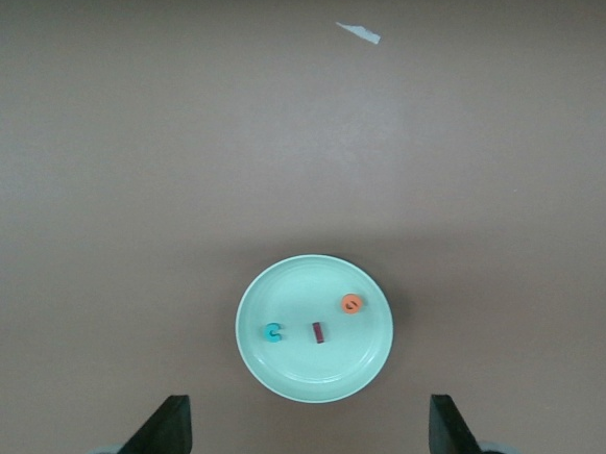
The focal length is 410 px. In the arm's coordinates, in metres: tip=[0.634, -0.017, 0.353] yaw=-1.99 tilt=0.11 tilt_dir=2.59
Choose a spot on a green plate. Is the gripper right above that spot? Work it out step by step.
Green plate: pixel (297, 293)
Where the gripper would land: (332, 245)
Error right in the image ≈ -0.047 m
Error up in the image ≈ -0.060 m
Image right, in the arm's axes = (cos(yaw), sin(yaw)) = (cos(-1.99), sin(-1.99)) = (-0.407, -0.913)
Image up, in the arm's axes = (-sin(yaw), cos(yaw)) = (0.913, -0.407)
Move = error right × image right + error up × image up = -0.047 × (-0.407, -0.913) + (-0.060) × (0.913, -0.407) = (-0.036, 0.067) m
Target = tip + move = (0.634, -0.017) + (-0.036, 0.067) = (0.598, 0.050) m
Distance to move = √((-0.036)² + 0.067²) = 0.076 m
Lined up (within 0.02 m)? 0.076 ≥ 0.02, so no
